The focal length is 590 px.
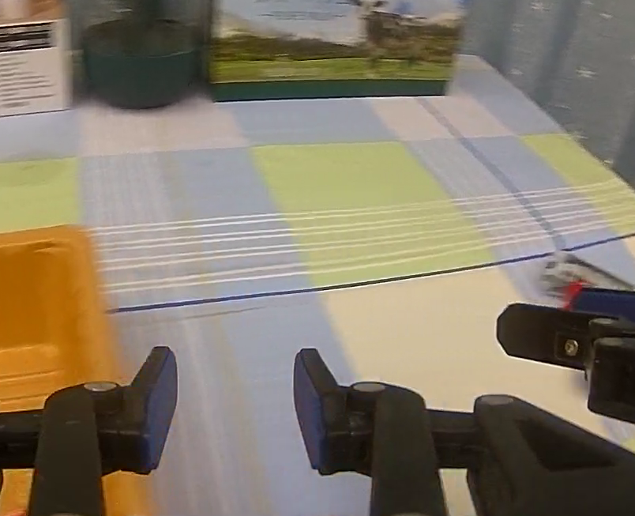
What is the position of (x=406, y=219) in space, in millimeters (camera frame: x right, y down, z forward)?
(71, -30, 465)

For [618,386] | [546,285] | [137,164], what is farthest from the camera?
[137,164]

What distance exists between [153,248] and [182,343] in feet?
0.283

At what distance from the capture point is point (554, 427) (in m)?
0.089

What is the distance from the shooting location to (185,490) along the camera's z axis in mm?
270

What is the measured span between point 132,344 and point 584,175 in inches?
18.70

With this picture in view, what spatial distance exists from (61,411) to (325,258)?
0.333 meters

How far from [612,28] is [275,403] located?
0.814m

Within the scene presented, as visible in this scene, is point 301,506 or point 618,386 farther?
point 301,506

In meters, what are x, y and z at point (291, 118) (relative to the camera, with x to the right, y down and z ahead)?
(-0.025, -0.135, 0.562)

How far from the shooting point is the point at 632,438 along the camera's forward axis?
332 millimetres

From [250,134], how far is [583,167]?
1.160ft

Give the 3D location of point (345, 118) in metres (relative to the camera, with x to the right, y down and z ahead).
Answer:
(0.029, -0.138, 0.577)

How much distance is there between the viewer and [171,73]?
523 mm

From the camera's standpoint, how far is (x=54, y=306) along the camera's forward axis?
30.4cm

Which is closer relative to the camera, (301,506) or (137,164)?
(301,506)

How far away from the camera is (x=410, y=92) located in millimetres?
640

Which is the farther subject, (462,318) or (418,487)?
(462,318)

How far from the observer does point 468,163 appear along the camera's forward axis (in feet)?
1.801

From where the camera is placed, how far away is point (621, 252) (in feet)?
1.577

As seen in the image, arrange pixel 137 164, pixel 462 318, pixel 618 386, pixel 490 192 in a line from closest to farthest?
pixel 618 386 → pixel 462 318 → pixel 137 164 → pixel 490 192

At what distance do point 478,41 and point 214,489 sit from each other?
76.5 centimetres

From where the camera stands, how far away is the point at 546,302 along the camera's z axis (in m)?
0.418
